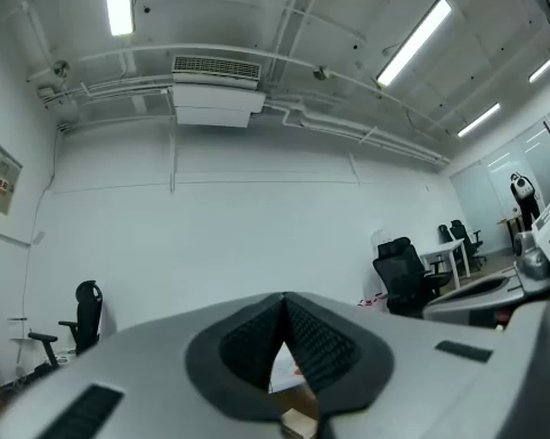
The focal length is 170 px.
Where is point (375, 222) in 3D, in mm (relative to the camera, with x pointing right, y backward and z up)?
(1424, -2213, -61)

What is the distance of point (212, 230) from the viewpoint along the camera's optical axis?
63.19 inches

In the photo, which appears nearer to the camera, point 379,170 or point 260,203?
point 260,203

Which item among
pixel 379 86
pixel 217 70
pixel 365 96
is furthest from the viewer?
pixel 365 96

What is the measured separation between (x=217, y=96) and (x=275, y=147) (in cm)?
96.0

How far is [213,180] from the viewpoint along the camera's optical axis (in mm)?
1768

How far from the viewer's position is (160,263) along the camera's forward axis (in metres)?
1.377

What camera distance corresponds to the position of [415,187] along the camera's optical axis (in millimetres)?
2883

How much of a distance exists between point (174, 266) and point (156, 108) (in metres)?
1.935

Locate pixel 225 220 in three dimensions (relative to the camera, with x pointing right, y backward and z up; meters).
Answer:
(-0.491, -1.672, -0.014)

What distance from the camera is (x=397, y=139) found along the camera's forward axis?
2240 millimetres

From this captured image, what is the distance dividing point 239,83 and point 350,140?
83.83 inches

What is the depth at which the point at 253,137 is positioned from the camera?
2104 millimetres

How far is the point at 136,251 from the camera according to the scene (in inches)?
52.73

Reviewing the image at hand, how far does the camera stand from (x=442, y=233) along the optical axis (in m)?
2.705

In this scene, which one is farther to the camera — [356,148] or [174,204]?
[356,148]

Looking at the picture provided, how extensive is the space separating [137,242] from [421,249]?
3894 mm

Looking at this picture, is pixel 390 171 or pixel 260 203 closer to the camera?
pixel 260 203

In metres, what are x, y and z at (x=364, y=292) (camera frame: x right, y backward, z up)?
(1.049, -1.820, -0.879)

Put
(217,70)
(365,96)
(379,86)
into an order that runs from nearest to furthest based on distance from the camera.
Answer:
(217,70) → (379,86) → (365,96)

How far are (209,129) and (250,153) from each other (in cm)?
64.0

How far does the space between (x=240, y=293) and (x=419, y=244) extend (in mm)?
2896

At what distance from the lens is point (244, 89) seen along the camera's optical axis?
1.458 meters
